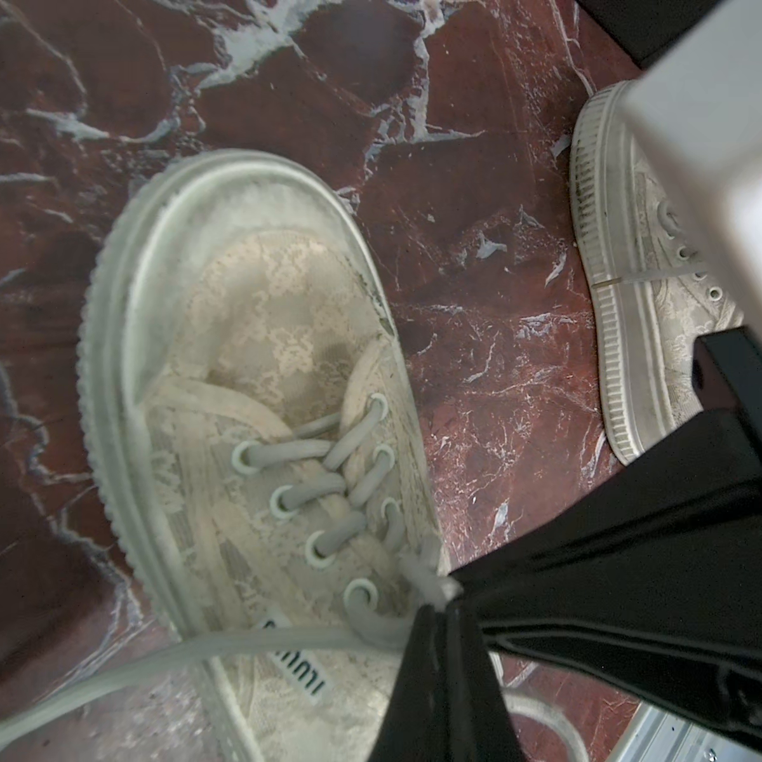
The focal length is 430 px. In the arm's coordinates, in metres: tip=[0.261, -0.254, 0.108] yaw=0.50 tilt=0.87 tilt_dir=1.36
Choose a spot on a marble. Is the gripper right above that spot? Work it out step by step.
Marble: at (14, 109)
Where the gripper would land: (393, 596)
Error right in the image ≈ -0.094 m
Error up in the image ≈ 0.134 m
Image right, in the arm's axes = (cos(yaw), sin(yaw)) = (cos(0.50), sin(0.50)) = (0.878, 0.479)
Image up, in the arm's axes = (-sin(yaw), cos(yaw)) = (-0.479, 0.878)
Move = error right × image right + error up × image up = -0.094 × (0.878, 0.479) + 0.134 × (-0.479, 0.878) = (-0.147, 0.073) m
Target = tip + move = (0.261, -0.254) + (-0.147, 0.073) = (0.114, -0.181) m
Distance to move = √((-0.147)² + 0.073²) = 0.164 m
Lined up (within 0.02 m)? 0.164 ≥ 0.02, so no
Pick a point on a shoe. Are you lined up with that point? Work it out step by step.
Shoe: at (661, 303)
Where the gripper would land: (393, 596)
Error right in the image ≈ 0.202 m
Error up in the image ≈ 0.119 m
Image right, in the arm's axes = (cos(yaw), sin(yaw)) = (cos(0.50), sin(0.50)) = (0.878, 0.479)
Image up, in the arm's axes = (-sin(yaw), cos(yaw)) = (-0.479, 0.878)
Move = error right × image right + error up × image up = 0.202 × (0.878, 0.479) + 0.119 × (-0.479, 0.878) = (0.120, 0.201) m
Target = tip + move = (0.261, -0.254) + (0.120, 0.201) = (0.381, -0.053) m
Distance to move = √(0.120² + 0.201²) = 0.234 m
Lined up (within 0.02 m)? 0.234 ≥ 0.02, so no
